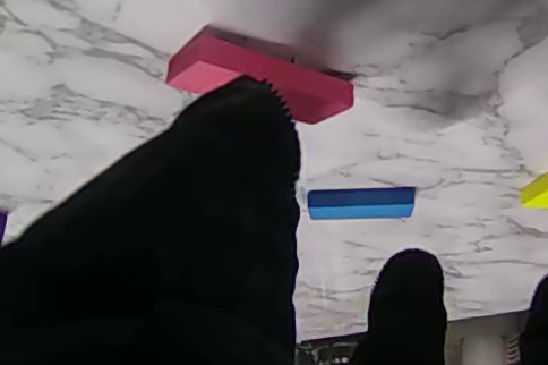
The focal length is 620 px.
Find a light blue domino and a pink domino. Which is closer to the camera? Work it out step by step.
Light blue domino: pixel (337, 204), depth ≈ 25.0 cm
Pink domino: pixel (212, 60), depth ≈ 14.1 cm
Compare the depths: 14.1 < 25.0
Answer: pink domino
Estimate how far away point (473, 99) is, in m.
0.181
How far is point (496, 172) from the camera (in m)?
0.242
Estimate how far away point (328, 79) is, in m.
0.159
